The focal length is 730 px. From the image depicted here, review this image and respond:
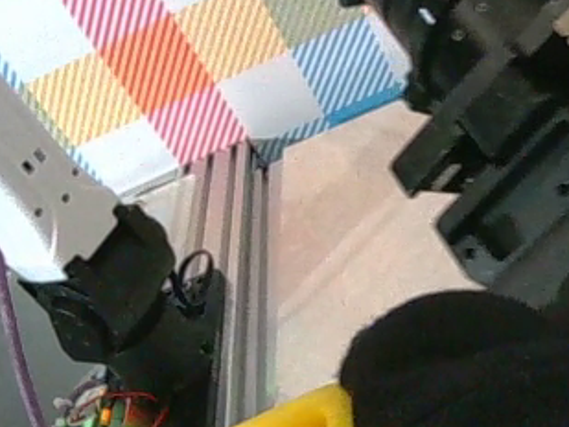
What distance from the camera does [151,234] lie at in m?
0.501

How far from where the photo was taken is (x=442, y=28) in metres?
0.186

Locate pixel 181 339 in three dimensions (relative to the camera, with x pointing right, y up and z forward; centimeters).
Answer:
(-7.1, -8.8, 52.9)

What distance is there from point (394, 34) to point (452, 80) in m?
0.031

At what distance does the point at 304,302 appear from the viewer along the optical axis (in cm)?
55.9

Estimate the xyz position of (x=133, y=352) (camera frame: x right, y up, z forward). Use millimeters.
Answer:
(-99, -92, 507)

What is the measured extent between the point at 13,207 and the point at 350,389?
37.9cm

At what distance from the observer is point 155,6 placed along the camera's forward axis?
71.5 centimetres

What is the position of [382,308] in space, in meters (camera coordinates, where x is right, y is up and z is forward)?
(0.070, -0.067, 0.515)

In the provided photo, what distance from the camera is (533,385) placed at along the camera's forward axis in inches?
2.91

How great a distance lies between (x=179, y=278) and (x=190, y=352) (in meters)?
0.089

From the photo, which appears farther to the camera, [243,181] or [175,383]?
[243,181]

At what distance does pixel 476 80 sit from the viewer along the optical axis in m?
0.152

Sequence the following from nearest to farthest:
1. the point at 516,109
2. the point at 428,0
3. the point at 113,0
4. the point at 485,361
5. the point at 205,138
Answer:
the point at 485,361 < the point at 516,109 < the point at 428,0 < the point at 113,0 < the point at 205,138

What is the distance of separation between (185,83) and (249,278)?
25.2cm

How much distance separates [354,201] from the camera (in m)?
0.624

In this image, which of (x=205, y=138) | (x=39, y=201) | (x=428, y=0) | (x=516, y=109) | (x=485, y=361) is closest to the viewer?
(x=485, y=361)

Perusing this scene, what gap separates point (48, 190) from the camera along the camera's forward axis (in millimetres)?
445

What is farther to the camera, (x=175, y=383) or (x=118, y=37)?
(x=118, y=37)

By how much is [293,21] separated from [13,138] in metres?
0.368

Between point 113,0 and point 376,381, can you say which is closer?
point 376,381

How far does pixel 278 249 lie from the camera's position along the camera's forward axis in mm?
626

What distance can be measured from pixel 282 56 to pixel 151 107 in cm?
15.1
